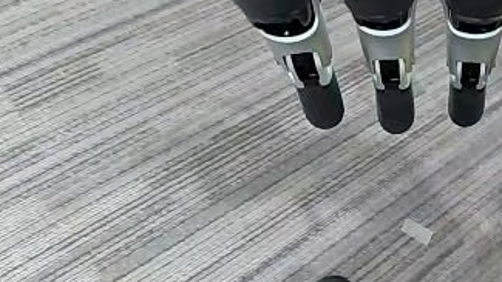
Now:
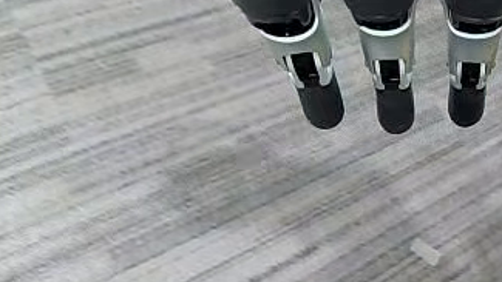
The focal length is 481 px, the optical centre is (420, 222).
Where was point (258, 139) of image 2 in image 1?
[234, 134]
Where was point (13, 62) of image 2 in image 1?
out of view
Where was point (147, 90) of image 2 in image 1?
[113, 94]
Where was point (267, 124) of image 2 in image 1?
[242, 117]
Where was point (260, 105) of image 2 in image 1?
[231, 98]
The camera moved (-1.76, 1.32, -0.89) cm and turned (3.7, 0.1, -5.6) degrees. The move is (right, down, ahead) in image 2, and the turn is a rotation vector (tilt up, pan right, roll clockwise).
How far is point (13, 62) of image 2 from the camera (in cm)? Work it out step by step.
In image 1: out of view, so can't triangulate
Depth ≈ 57.2 cm
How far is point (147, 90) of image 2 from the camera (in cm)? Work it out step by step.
In image 1: (113, 94)
Lens distortion: small
Without the rotation = (113, 94) rotated by (-3.7, -0.1, 5.6) degrees = (129, 98)
Shift in x = 129 − 147 = -18 px
Pixels from centre = 129 − 420 = -291 px
Depth = (focal length × move right − pixels from centre × move ahead) / shift = (481 × (-1.76) − (-291) × (-0.89)) / (-18) = (-846.56 − 258.99) / (-18) = -1105.55 / (-18) = 61.4 cm
